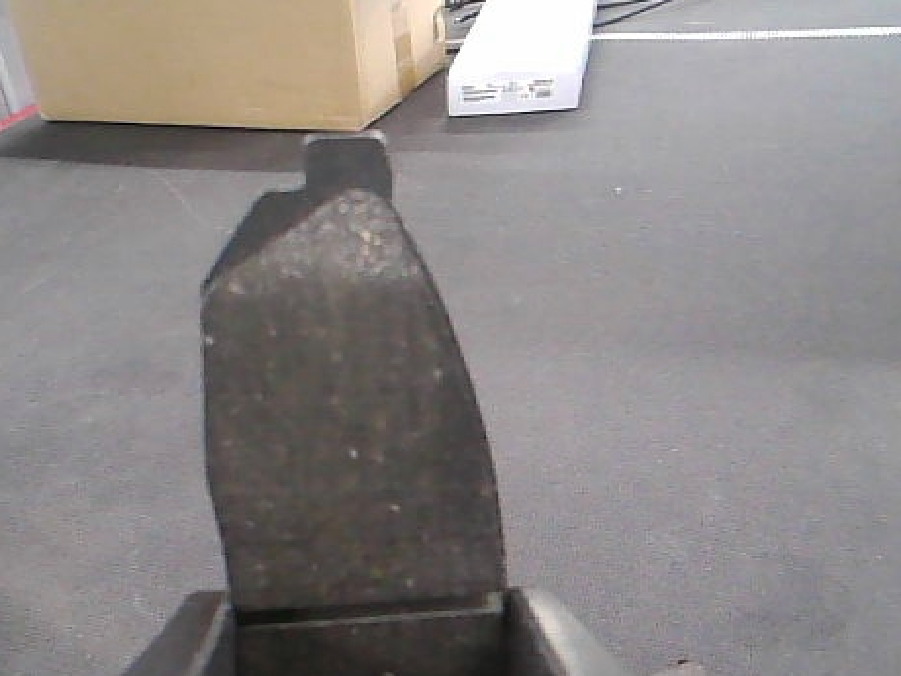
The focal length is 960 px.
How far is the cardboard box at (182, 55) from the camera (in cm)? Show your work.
Physical span ≈ 50.2 cm
Edge pixels: (26, 55), (441, 55)
Span in pixels = 441 - 26 = 415 px
Depth = focal length * physical span / span in pixels = 960 * 50.2 / 415 = 116.1 cm
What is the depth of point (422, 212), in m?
0.854
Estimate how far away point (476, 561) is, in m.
0.118
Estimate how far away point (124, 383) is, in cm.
66.9
